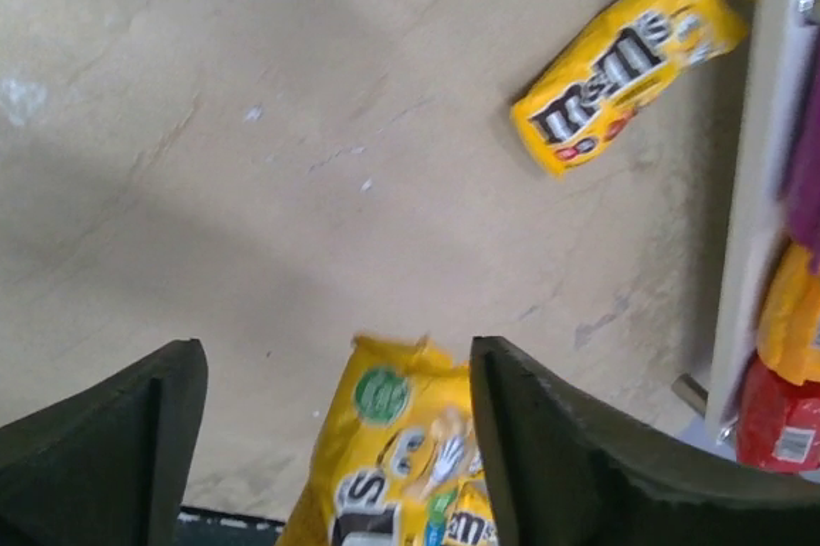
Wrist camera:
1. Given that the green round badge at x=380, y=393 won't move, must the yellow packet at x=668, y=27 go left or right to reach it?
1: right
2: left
2
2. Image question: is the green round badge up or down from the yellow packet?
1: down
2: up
1
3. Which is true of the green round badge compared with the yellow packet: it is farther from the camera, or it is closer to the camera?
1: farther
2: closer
2
